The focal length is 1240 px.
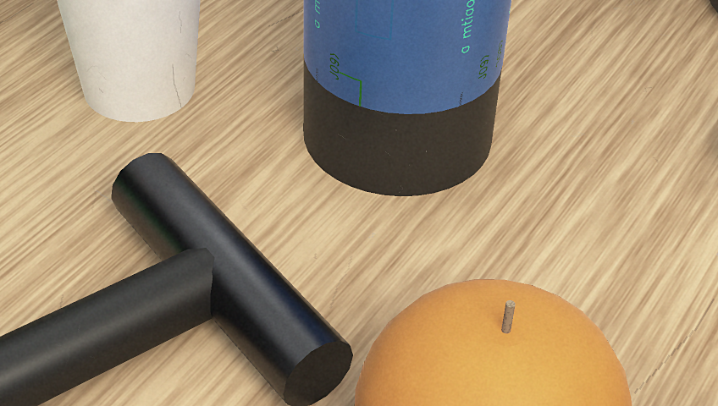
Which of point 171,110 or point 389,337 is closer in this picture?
point 389,337

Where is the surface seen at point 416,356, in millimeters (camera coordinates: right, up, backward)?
(15, -41, -327)

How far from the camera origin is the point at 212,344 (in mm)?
414

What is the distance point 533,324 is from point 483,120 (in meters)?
0.151

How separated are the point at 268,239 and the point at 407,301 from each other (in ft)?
0.190

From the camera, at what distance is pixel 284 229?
45.6 centimetres

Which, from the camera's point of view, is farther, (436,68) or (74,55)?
(74,55)

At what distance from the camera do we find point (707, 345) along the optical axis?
1.381 ft

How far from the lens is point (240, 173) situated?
1.569 feet

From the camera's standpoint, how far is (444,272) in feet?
1.451

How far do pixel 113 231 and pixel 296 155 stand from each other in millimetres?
80

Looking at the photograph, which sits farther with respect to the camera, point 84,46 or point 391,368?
point 84,46

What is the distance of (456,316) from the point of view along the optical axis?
332 millimetres

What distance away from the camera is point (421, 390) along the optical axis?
32.1cm

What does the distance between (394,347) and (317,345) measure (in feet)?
0.167

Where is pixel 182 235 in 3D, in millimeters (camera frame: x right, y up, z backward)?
(-60, -11, -418)

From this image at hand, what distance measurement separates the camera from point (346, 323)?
1.388 ft
